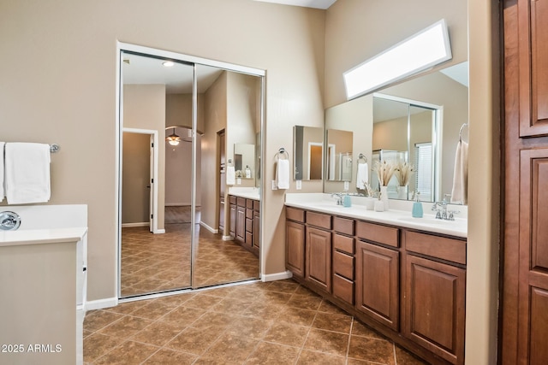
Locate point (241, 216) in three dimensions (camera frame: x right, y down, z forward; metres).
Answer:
(-0.41, 0.43, 3.60)

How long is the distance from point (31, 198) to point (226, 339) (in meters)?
1.88

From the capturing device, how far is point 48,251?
1299 millimetres

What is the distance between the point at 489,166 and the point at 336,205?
198 centimetres

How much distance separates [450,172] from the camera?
2320mm

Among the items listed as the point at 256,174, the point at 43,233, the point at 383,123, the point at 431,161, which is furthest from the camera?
the point at 256,174

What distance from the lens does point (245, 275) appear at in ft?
11.2

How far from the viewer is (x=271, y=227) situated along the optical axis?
3412 millimetres

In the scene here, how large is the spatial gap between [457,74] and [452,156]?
2.05 feet

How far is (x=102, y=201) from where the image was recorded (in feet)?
8.60

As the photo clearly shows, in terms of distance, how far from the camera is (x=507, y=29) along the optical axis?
1.40m

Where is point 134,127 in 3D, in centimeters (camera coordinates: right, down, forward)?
(-139, -55, 289)

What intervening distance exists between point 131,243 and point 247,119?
1851 millimetres

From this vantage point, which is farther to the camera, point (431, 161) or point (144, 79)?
point (144, 79)

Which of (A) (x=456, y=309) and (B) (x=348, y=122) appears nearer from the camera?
(A) (x=456, y=309)

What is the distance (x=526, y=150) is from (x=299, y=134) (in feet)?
8.03

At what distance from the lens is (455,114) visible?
88.7 inches

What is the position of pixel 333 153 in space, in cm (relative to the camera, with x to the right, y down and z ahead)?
(74, -36, 361)

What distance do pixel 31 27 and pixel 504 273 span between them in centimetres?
369

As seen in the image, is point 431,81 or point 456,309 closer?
point 456,309

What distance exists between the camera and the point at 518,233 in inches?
52.9

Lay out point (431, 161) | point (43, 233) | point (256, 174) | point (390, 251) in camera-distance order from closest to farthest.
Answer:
point (43, 233) < point (390, 251) < point (431, 161) < point (256, 174)

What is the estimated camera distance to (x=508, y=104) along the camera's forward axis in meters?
1.40
